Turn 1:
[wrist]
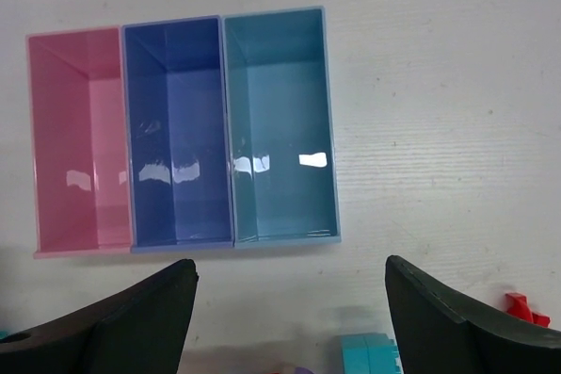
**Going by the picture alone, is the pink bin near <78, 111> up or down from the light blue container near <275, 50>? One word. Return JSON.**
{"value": "down"}

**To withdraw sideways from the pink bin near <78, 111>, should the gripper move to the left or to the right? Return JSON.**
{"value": "right"}

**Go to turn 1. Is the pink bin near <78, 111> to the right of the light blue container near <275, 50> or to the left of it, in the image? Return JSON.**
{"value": "left"}

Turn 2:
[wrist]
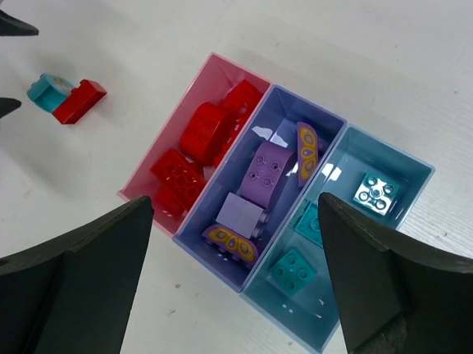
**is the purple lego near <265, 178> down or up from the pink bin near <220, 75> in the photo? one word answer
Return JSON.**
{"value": "down"}

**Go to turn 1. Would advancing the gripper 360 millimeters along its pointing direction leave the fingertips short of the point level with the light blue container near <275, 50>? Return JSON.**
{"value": false}

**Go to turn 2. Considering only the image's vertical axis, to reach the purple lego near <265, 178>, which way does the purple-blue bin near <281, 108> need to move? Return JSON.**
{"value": "down"}

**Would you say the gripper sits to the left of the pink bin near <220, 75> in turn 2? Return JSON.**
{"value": false}

